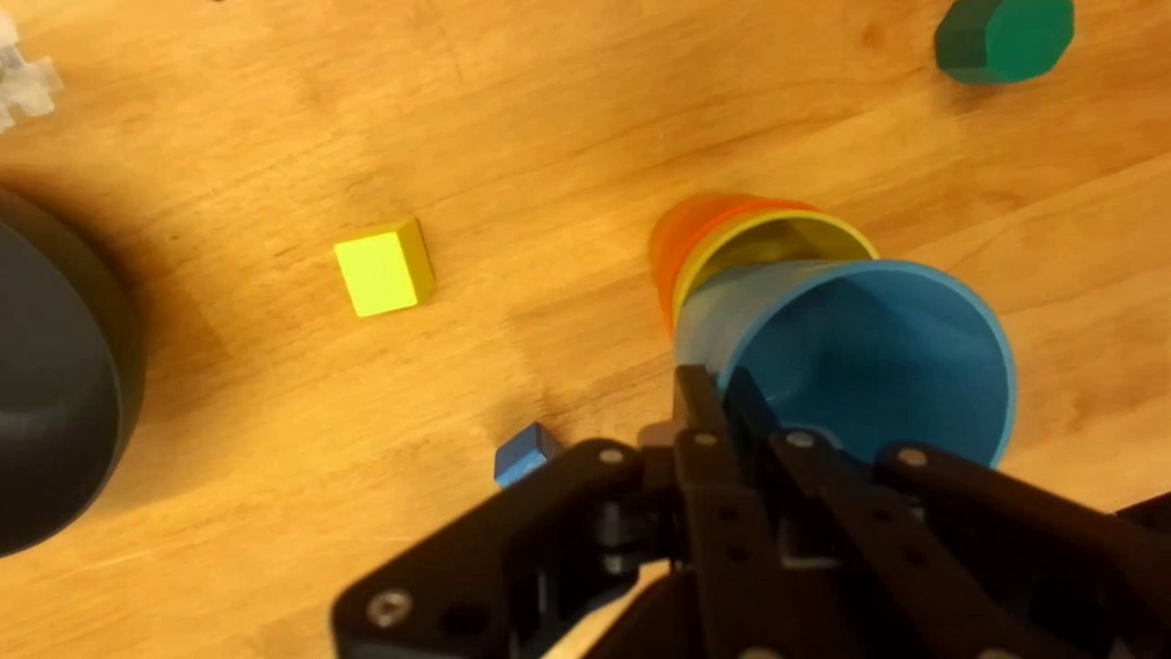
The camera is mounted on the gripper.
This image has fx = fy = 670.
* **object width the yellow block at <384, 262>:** 0.04 m.
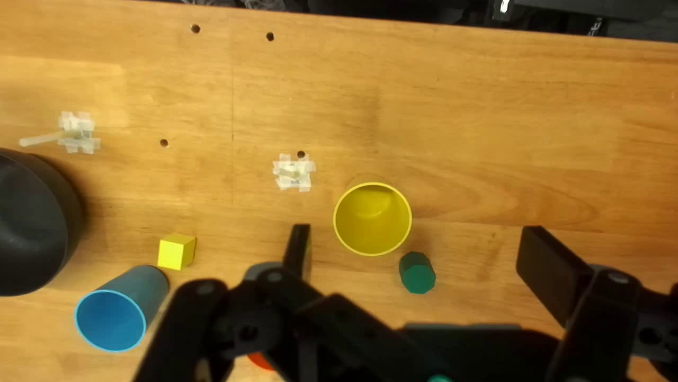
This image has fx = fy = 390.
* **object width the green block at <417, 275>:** 0.04 m.
